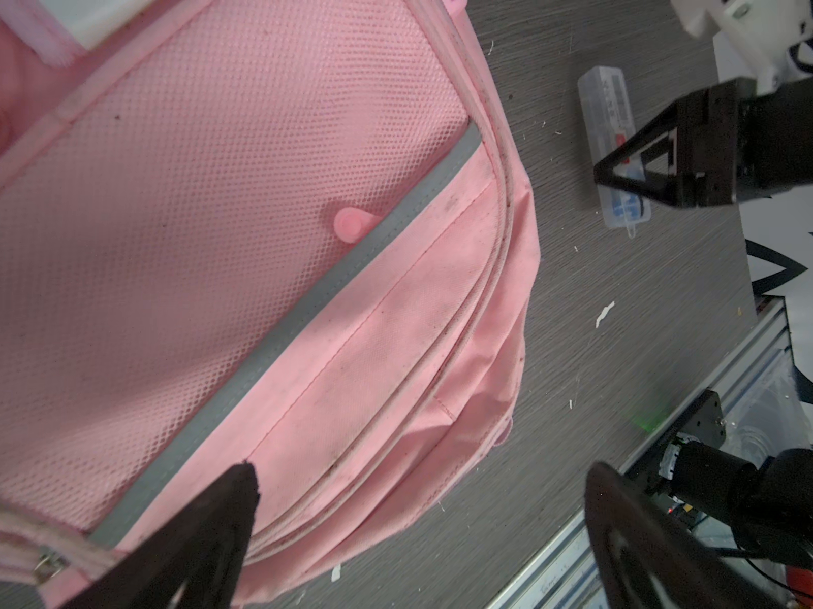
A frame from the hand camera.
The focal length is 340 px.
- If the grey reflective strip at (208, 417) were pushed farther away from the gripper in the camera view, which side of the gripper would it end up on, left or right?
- Left
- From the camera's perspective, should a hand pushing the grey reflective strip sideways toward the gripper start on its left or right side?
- Left
